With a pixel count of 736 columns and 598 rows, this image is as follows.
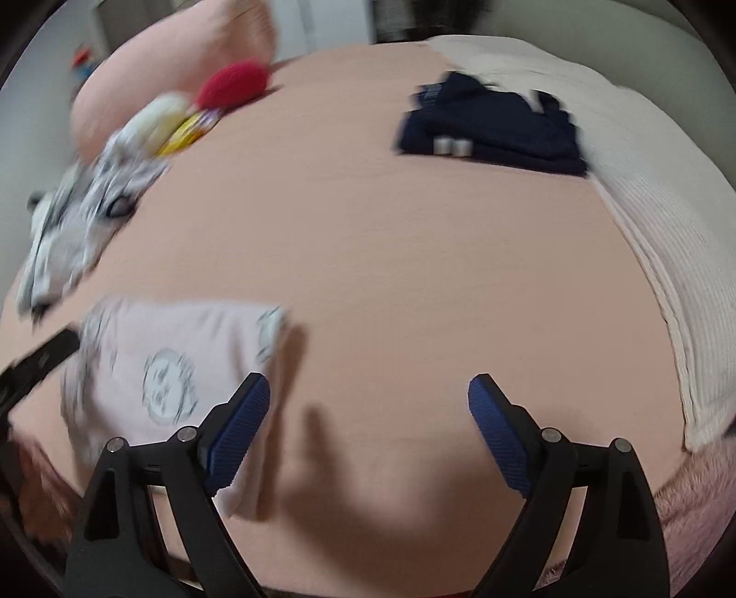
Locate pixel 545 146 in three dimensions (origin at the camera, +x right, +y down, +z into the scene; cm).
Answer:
(19.7, -17.1, 23.0)

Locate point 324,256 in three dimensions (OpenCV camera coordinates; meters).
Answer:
(-0.032, -0.034, 0.213)

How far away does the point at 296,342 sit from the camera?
0.590ft

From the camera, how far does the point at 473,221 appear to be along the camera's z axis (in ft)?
0.715

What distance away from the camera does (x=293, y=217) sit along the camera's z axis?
242 millimetres

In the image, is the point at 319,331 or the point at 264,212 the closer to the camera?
the point at 319,331

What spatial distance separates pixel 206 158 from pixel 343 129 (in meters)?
0.218

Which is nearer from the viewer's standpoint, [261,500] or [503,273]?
[261,500]

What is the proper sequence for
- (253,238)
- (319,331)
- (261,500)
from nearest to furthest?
(261,500), (319,331), (253,238)

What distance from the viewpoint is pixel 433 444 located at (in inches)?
5.49

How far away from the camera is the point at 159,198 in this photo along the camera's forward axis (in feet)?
1.030

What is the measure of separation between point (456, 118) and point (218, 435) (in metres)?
0.324

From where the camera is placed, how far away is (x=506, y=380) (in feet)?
0.497

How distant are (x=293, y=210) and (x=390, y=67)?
55.1 centimetres

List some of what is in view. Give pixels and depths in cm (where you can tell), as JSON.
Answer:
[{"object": "folded navy garment", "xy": [488, 123], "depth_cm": 24.1}, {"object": "white blanket", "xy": [644, 207]}]

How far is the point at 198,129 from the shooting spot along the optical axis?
412mm

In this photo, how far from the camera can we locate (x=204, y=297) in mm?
207

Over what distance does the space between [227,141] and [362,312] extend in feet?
1.285
